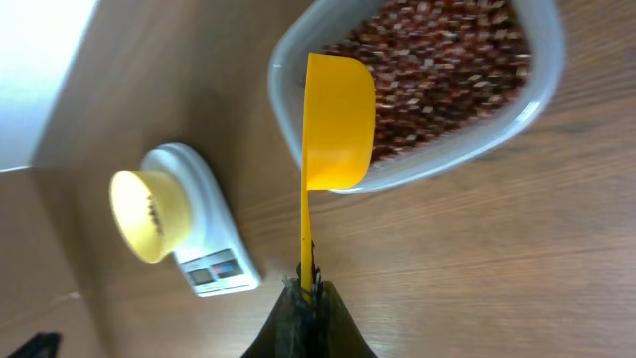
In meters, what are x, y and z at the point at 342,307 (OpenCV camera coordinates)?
(0.006, 0.030, 0.075)

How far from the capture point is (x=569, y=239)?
0.686 ft

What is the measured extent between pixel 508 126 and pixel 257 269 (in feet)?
1.124

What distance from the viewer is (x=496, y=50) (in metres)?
0.174

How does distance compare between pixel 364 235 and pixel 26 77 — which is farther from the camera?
pixel 26 77

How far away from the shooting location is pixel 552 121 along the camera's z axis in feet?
0.655

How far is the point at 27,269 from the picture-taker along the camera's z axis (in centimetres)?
91.5

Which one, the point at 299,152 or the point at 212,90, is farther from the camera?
the point at 212,90

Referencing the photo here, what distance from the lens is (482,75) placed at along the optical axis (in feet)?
0.601

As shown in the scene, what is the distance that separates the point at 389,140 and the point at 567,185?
115 mm

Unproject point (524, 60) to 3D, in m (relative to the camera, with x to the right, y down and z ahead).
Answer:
(0.109, -0.062, 0.166)

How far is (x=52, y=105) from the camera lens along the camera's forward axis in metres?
0.716

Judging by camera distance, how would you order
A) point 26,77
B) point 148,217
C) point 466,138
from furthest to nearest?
point 26,77, point 148,217, point 466,138

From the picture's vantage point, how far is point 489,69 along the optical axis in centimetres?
18.0

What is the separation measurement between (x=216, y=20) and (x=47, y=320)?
3.407 ft

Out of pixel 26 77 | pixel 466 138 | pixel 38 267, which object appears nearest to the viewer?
pixel 466 138

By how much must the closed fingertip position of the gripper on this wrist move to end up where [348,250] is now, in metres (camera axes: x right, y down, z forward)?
(0.033, 0.036, 0.226)

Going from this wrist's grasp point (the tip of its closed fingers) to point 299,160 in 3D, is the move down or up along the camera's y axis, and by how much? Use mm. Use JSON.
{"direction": "up", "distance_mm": 48}

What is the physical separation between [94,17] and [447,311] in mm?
639

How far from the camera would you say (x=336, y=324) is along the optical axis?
6.6cm

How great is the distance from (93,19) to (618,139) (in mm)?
667

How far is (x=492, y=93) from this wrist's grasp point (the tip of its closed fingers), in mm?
156

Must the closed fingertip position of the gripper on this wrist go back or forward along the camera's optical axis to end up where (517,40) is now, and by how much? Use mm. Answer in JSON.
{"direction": "forward", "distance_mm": 71}

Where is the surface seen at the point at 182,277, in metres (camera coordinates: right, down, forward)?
(-0.227, 0.170, 0.549)

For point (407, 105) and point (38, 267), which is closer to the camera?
point (407, 105)

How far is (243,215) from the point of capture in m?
0.405

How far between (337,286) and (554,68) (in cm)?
27.2
